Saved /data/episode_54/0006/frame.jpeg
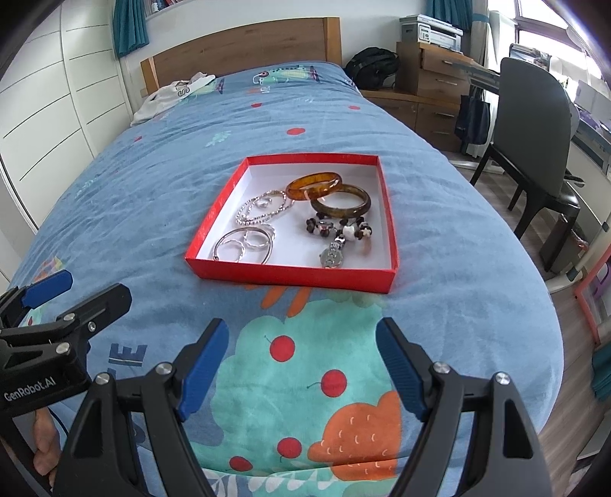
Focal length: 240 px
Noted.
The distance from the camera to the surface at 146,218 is 31.9 centimetres.
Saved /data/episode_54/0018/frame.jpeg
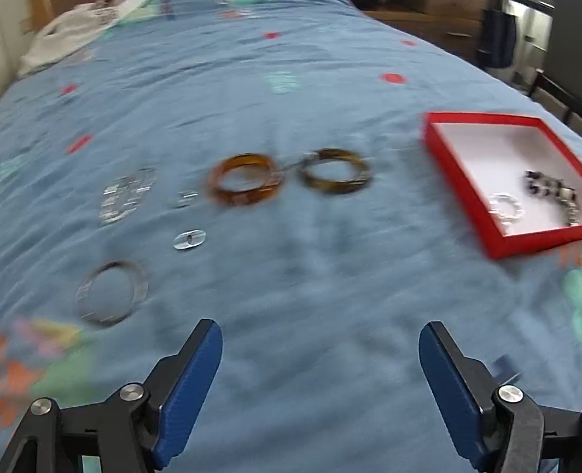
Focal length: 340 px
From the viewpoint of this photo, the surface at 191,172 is 36.9 centimetres away.
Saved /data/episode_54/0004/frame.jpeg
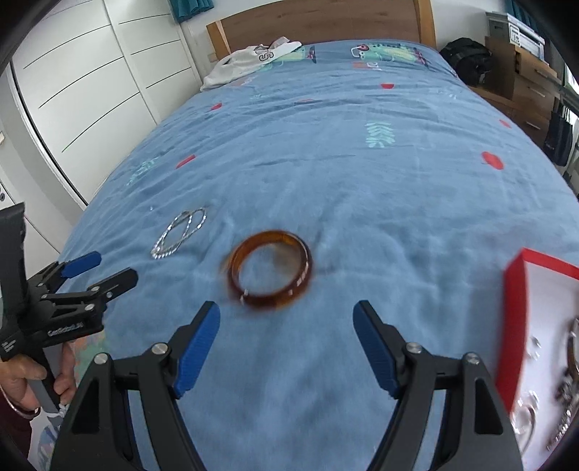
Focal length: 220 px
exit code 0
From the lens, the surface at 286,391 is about 13.3 centimetres away.
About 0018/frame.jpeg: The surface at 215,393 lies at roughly 21.9 centimetres from the camera.
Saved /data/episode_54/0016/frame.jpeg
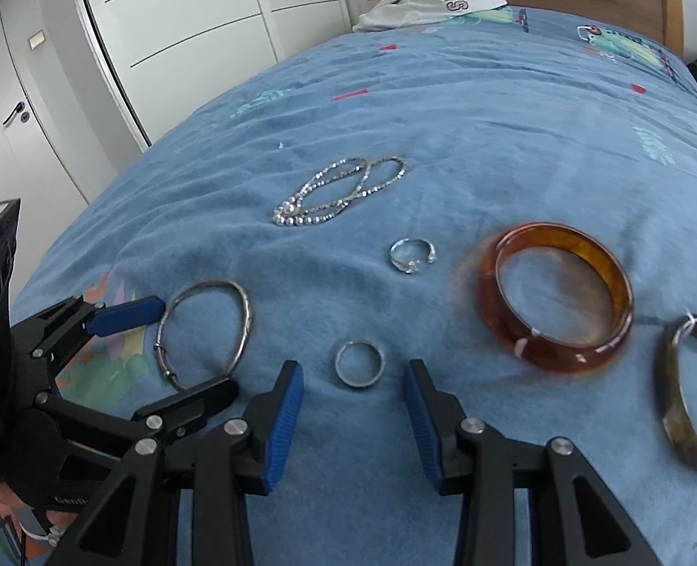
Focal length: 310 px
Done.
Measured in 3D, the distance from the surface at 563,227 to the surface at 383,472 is 13.4 centimetres.
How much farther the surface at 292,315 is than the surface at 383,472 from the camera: 5.1 centimetres.
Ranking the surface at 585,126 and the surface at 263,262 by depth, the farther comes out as the surface at 585,126.
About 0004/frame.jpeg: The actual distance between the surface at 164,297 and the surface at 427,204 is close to 29.6 centimetres.
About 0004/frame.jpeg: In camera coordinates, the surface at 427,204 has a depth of 19.7 centimetres.
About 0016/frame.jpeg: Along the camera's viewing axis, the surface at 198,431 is 11.4 centimetres out.
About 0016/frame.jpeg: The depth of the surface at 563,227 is 12.3 centimetres.
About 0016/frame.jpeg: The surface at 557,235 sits 12.5 centimetres from the camera.
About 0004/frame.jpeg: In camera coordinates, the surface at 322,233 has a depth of 20.4 centimetres.
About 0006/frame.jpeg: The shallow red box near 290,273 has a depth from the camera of 20.4 centimetres.
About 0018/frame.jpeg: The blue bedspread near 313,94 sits 49.6 centimetres from the camera.
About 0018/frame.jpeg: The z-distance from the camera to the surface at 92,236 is 31.6 centimetres.
